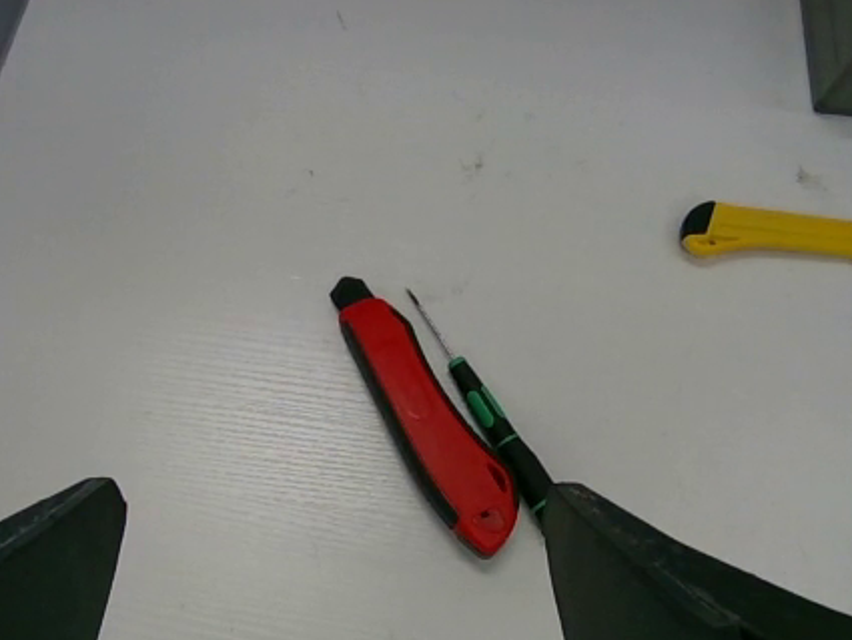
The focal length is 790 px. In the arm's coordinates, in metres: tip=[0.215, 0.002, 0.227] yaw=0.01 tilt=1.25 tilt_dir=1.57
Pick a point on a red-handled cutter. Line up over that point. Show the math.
Red-handled cutter: pixel (426, 420)
Going straight down, the gripper lands at: (332, 621)
Error right in the picture ≈ 0.042 m
Error up in the picture ≈ 0.088 m
Picture right, in the arm's axes = (cos(yaw), sin(yaw)) = (cos(0.01), sin(0.01)) = (1.000, 0.010)
Picture up, in the arm's axes = (-sin(yaw), cos(yaw)) = (-0.010, 1.000)
Move = error right · picture right + error up · picture up = 0.042 · (1.000, 0.010) + 0.088 · (-0.010, 1.000) = (0.041, 0.088) m
New position = tip + move = (0.215, 0.002) + (0.041, 0.088) = (0.256, 0.090) m
Length of the move = √(0.041² + 0.088²) = 0.097 m
Already lined up (within 0.02 m)? 0.097 ≥ 0.02, so no
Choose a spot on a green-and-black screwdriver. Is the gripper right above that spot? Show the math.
Green-and-black screwdriver: pixel (490, 426)
Going straight down, the gripper lands at: (332, 621)
Error right in the picture ≈ 0.073 m
Error up in the picture ≈ 0.088 m
Picture right, in the arm's axes = (cos(yaw), sin(yaw)) = (cos(0.01), sin(0.01)) = (1.000, 0.010)
Picture up, in the arm's axes = (-sin(yaw), cos(yaw)) = (-0.010, 1.000)
Move = error right · picture right + error up · picture up = 0.073 · (1.000, 0.010) + 0.088 · (-0.010, 1.000) = (0.072, 0.089) m
New position = tip + move = (0.215, 0.002) + (0.072, 0.089) = (0.287, 0.091) m
Length of the move = √(0.072² + 0.089²) = 0.114 m
Lined up (within 0.02 m)? 0.114 ≥ 0.02, so no
